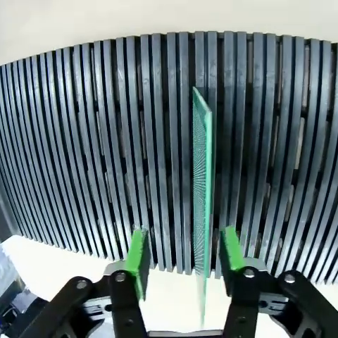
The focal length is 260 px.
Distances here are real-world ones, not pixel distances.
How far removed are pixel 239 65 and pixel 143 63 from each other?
57mm

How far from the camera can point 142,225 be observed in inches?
7.59

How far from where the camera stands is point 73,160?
184 millimetres

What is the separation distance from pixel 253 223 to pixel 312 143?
0.219 ft

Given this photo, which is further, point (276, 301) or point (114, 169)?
point (114, 169)

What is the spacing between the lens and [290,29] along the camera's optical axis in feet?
0.411

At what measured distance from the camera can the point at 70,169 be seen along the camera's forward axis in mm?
191

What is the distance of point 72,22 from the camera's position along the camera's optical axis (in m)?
0.157

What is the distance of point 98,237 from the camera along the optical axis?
8.16 inches

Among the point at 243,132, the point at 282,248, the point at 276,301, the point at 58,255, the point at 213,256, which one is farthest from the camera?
the point at 58,255

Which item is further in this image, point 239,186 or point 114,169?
point 114,169

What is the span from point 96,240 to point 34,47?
0.172 meters

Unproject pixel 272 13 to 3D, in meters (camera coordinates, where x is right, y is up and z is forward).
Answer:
(0.060, 0.095, 0.125)

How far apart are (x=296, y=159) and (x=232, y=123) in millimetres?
48

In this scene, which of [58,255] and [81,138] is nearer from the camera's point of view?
[81,138]

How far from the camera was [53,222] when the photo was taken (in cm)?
21.8

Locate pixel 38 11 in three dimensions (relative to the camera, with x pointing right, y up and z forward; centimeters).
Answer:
(-10.7, 12.6, 15.9)

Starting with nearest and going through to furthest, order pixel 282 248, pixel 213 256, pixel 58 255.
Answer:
pixel 282 248
pixel 213 256
pixel 58 255

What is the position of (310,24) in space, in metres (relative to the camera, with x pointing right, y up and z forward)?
(0.084, 0.089, 0.120)

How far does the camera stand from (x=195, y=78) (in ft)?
0.475

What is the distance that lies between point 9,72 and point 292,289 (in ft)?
0.781

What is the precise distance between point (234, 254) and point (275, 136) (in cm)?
7.5

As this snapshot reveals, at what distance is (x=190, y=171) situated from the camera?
6.48 inches
